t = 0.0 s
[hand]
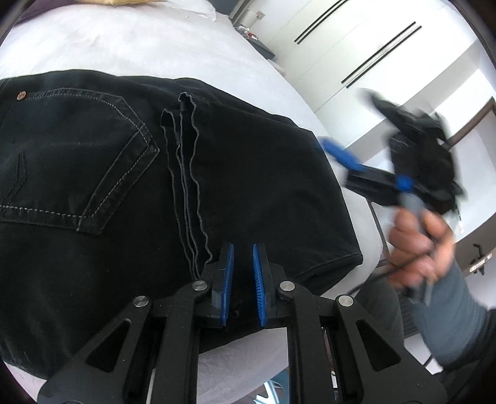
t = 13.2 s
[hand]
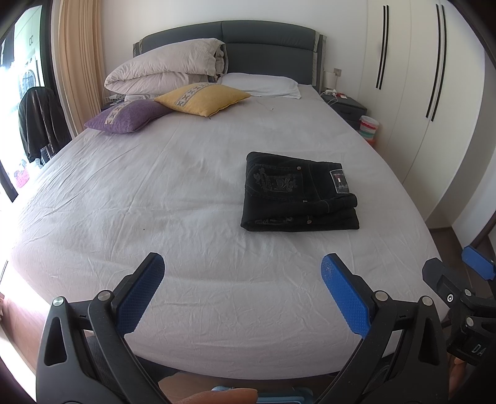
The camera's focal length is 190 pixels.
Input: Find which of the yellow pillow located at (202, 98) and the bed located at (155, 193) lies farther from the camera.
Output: The yellow pillow
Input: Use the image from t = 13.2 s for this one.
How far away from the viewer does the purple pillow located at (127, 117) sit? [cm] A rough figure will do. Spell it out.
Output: Seventy-three centimetres
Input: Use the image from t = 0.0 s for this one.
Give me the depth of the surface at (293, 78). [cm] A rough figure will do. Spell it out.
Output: One hundred sixty-seven centimetres
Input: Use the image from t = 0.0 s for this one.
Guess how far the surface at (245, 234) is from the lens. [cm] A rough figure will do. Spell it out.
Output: Seventeen centimetres
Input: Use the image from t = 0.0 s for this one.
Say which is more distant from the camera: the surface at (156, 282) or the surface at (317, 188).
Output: The surface at (317, 188)
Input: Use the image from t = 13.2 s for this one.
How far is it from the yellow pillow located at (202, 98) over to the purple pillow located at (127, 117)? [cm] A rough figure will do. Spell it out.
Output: Thirty-eight centimetres
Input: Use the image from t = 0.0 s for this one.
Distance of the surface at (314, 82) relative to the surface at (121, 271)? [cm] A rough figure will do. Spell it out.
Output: Two hundred centimetres
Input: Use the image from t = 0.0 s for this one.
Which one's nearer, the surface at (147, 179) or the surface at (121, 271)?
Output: The surface at (121, 271)
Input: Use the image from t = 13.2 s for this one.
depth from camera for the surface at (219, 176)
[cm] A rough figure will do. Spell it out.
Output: Fifty-one centimetres
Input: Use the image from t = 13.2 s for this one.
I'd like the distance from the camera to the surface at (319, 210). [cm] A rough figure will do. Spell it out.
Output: Thirty-five centimetres
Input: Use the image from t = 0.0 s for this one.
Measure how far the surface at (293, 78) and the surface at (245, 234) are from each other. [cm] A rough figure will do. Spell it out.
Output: Two hundred eight centimetres
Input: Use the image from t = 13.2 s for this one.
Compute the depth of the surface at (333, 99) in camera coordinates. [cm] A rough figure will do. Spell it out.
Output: One hundred sixty-seven centimetres
